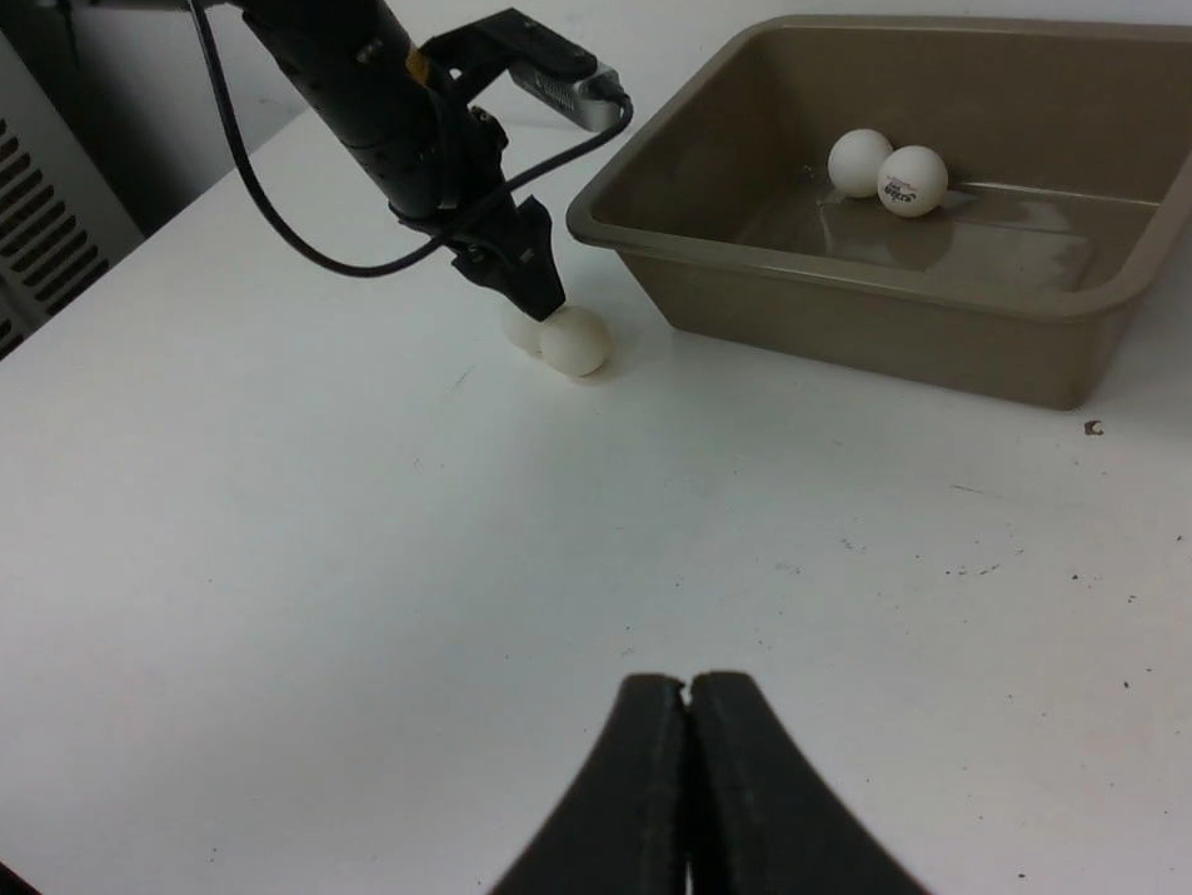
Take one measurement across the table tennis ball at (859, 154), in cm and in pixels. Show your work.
Actual size ≈ 4.0 cm
Endpoints: (843, 192), (871, 129)
Size in pixels = √((871 − 843)² + (192 − 129)²) = 69 px
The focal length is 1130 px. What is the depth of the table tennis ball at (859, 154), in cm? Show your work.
Distance = focal length × actual size / size in pixels = 1130 × 4.0 / 69 = 65.5 cm
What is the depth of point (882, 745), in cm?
45.1
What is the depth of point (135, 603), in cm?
63.3
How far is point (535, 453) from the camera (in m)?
0.628
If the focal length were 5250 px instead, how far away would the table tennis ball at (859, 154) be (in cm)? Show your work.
Distance = focal length × actual size / size in pixels = 5250 × 4.0 / 69 = 304.3 cm
